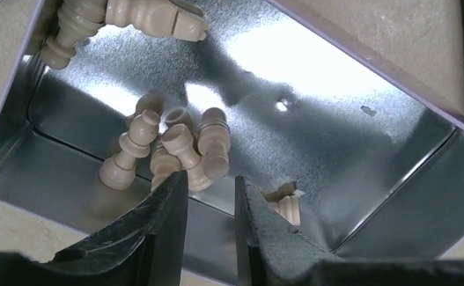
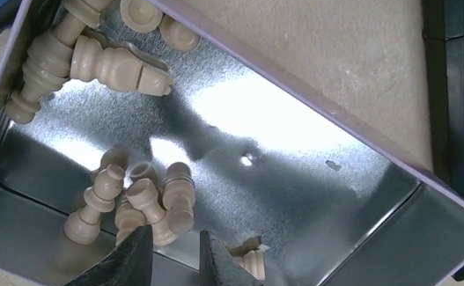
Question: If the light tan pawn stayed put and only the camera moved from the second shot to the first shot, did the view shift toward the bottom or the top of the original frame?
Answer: the bottom

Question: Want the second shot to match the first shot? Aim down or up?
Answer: down

